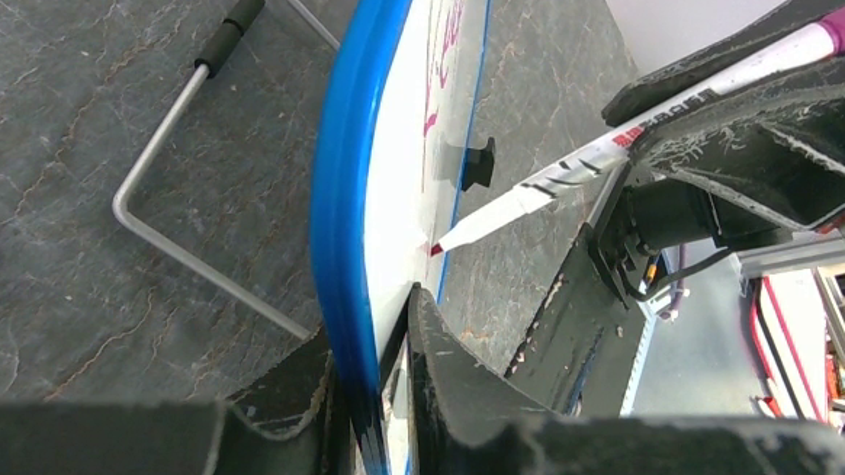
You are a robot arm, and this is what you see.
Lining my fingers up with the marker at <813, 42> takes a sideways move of 5 inches to the right.
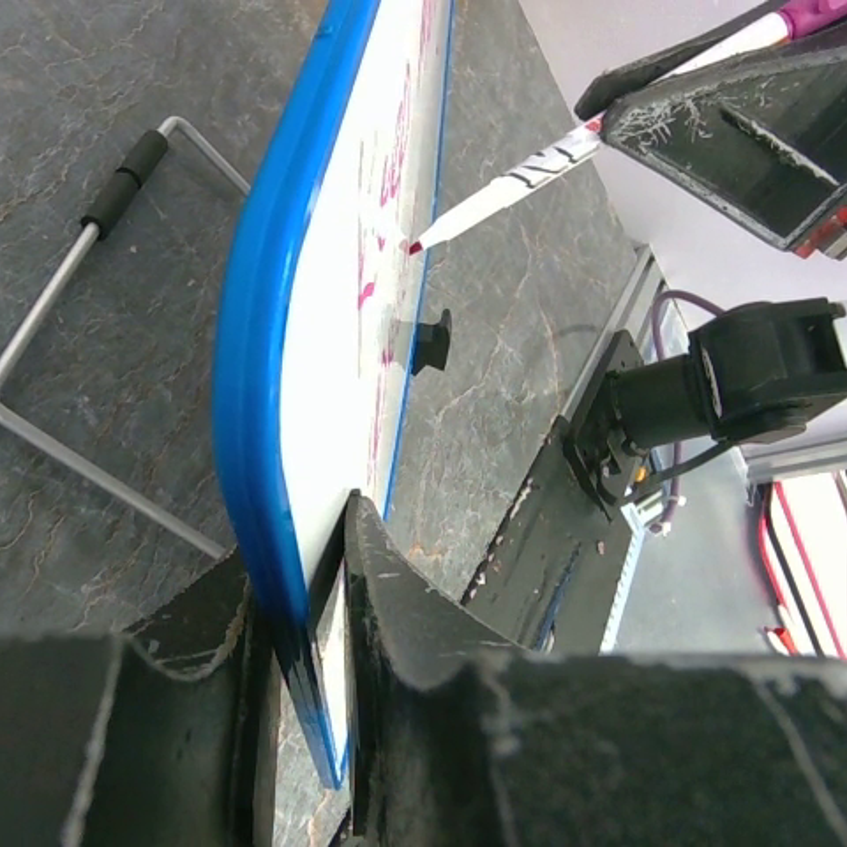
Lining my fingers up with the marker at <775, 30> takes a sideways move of 5 inches to the right.
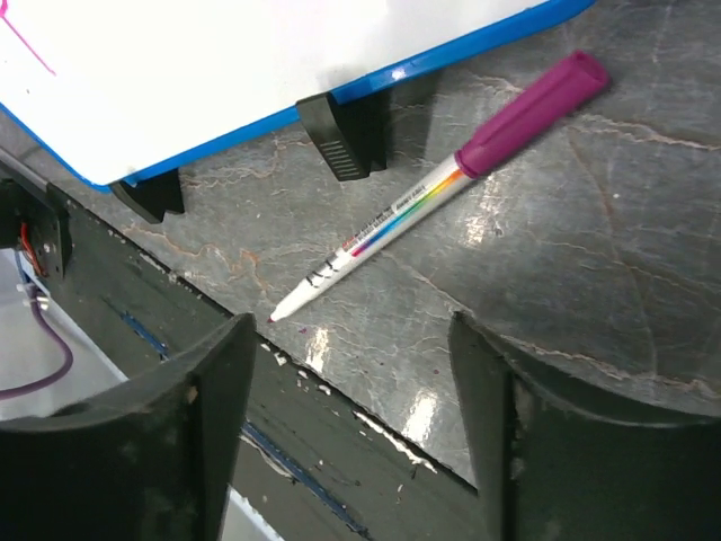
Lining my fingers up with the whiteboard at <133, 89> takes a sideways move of 4 inches to the left.
